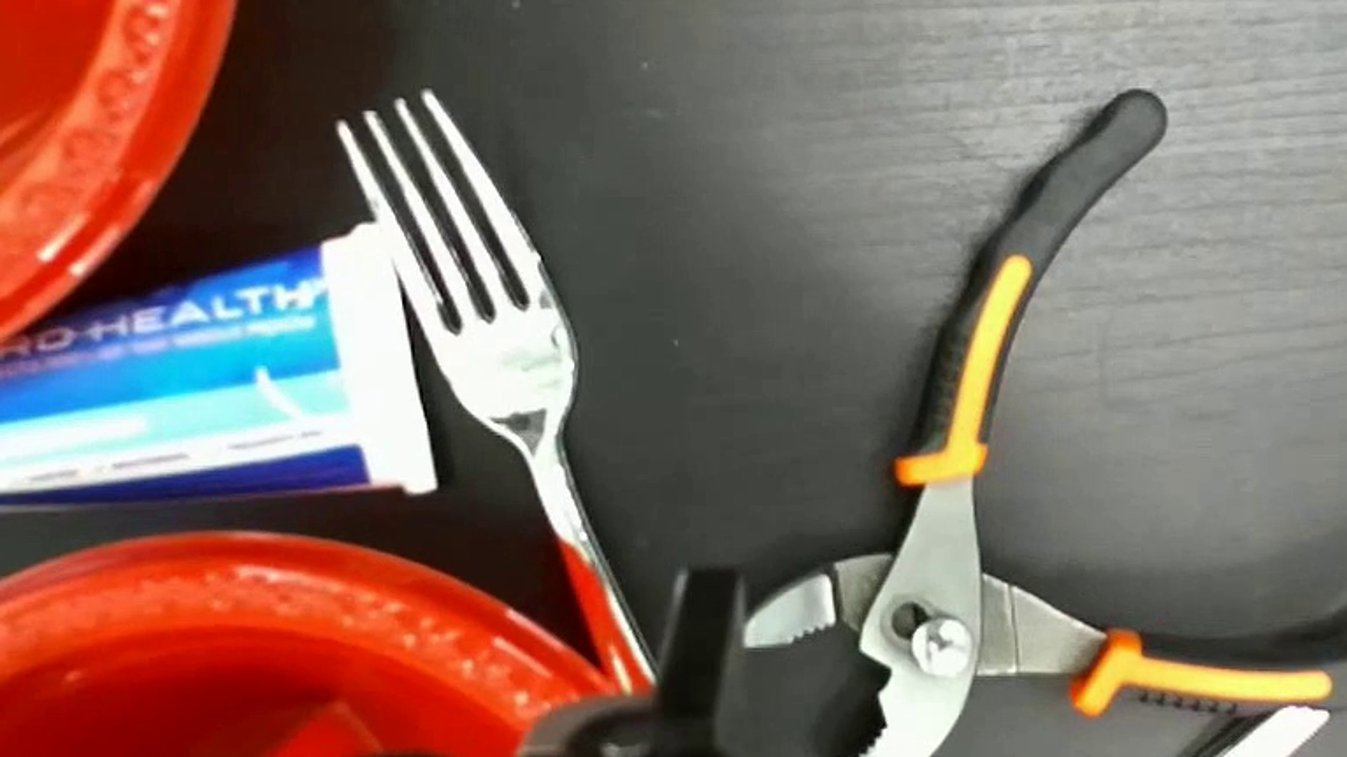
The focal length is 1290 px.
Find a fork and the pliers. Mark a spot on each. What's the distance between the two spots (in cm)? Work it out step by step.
Fork: pixel (485, 302), depth: about 25.0 cm
Pliers: pixel (945, 624), depth: about 25.3 cm
Gap across the image: about 10.9 cm
Depth gap = 25.3 - 25.0 = 0.3 cm
Straight-line distance = sqrt(gap across the image^2 + depth gap^2) = sqrt(10.9^2 + 0.3^2) = 10.9 cm
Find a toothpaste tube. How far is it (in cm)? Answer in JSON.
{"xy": [227, 387], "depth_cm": 23.7}
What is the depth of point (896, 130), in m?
0.261
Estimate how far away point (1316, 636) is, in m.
0.280
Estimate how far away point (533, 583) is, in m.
0.262
